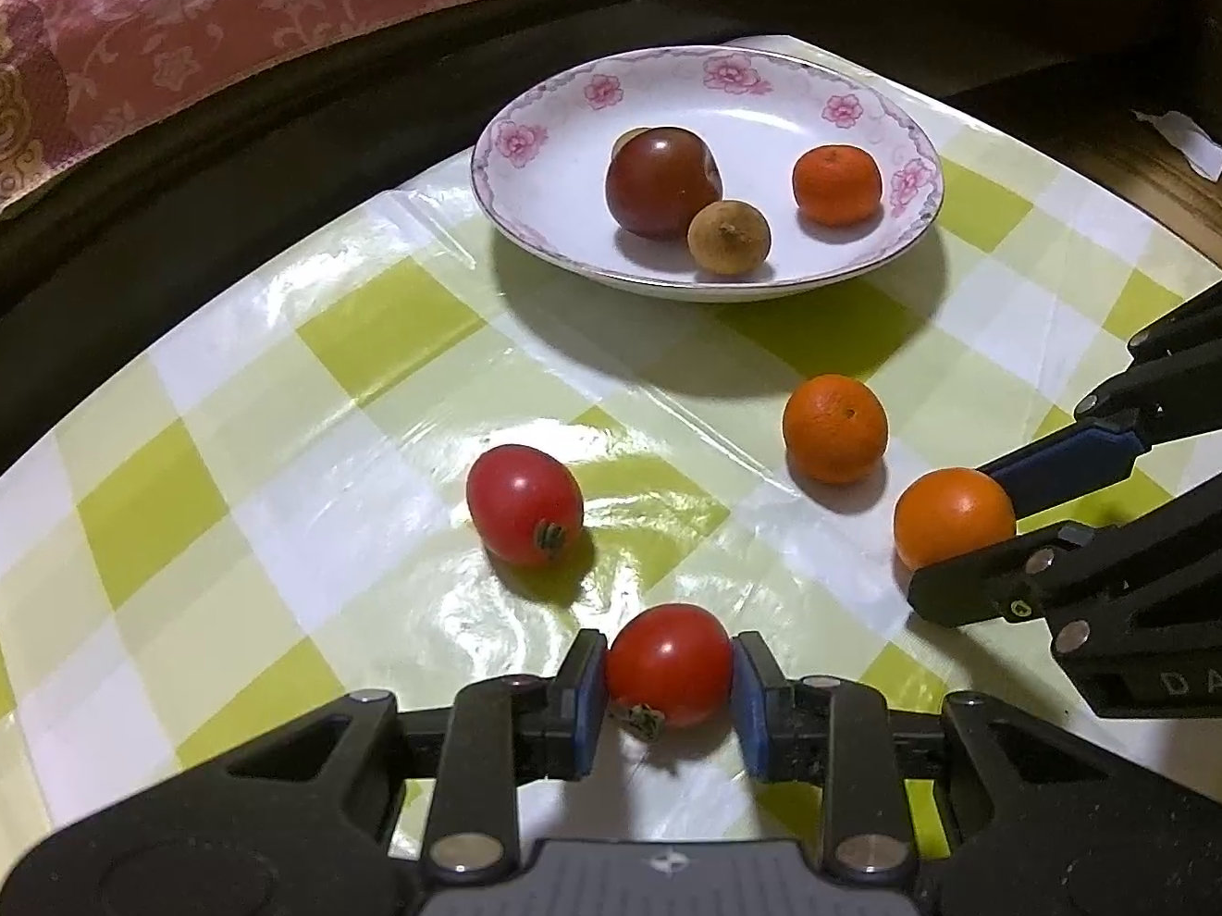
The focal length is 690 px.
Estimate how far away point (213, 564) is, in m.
0.182
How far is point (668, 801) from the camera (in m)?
0.151
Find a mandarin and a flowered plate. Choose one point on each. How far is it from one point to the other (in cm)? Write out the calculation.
Mandarin: pixel (834, 424), depth ≈ 18.6 cm
Flowered plate: pixel (762, 110), depth ≈ 29.5 cm
Offset across the image ≈ 16.3 cm
Depth offset = 29.5 - 18.6 = 10.9 cm
Distance = sqrt(offset across the image^2 + depth offset^2) = sqrt(16.3^2 + 10.9^2) = 19.6 cm
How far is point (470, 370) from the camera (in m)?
0.226
